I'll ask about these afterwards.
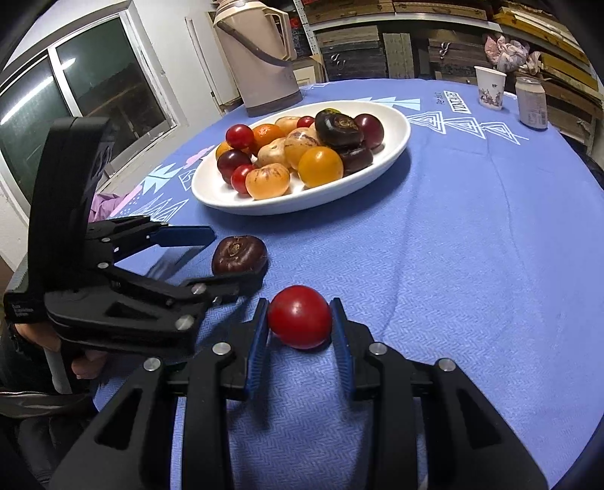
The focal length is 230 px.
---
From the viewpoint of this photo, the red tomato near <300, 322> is 102 mm away.
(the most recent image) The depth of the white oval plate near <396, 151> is 161 mm.
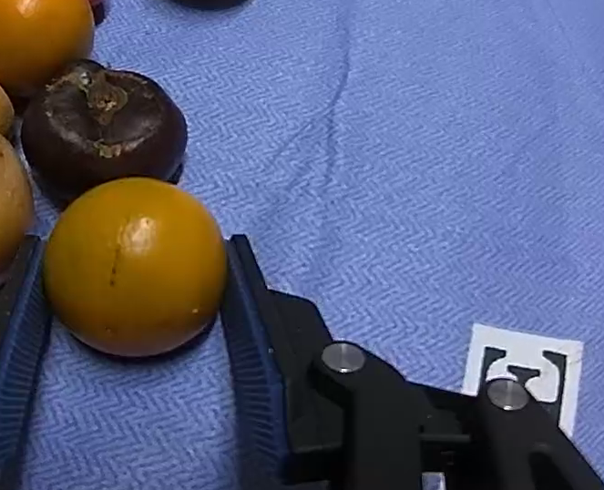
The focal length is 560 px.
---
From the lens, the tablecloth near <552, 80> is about 187 mm away.
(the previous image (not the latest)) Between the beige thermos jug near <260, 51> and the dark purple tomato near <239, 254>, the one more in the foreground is the dark purple tomato.
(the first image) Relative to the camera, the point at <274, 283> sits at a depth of 158 mm.
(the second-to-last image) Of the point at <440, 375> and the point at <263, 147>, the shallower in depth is the point at <440, 375>.
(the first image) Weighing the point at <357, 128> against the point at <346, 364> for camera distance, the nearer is the point at <346, 364>.
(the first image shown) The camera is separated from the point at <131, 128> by 1044 mm.
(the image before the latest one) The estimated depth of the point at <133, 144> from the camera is 1064 mm.
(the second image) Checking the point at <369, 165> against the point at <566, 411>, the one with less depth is the point at <566, 411>.
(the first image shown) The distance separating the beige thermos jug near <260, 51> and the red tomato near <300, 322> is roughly 555 mm.
